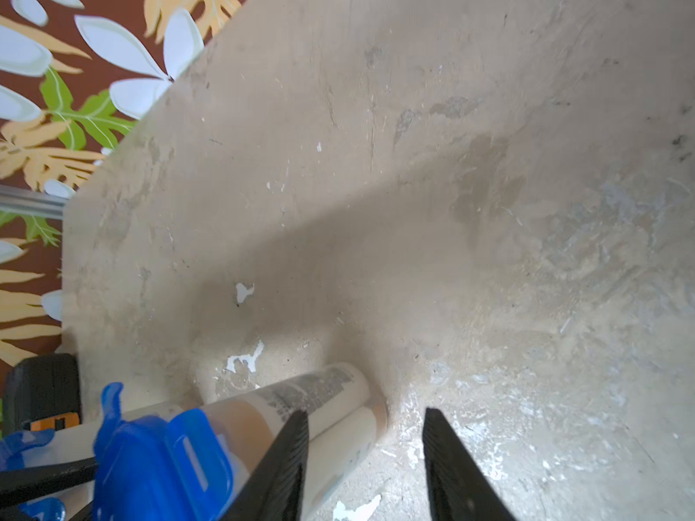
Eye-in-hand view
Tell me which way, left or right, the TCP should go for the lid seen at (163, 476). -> left
